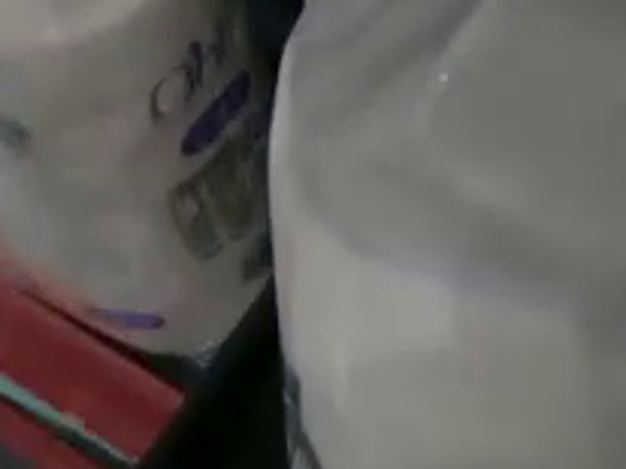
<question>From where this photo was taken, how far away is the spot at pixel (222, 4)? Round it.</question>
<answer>approx. 0.22 metres</answer>
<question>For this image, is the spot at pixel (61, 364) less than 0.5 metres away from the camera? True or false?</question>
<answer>true</answer>
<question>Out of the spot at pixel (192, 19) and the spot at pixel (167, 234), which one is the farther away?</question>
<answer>the spot at pixel (167, 234)</answer>
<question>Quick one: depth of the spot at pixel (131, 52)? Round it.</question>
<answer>approx. 0.20 metres</answer>
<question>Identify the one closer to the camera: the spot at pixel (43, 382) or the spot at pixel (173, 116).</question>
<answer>the spot at pixel (173, 116)</answer>
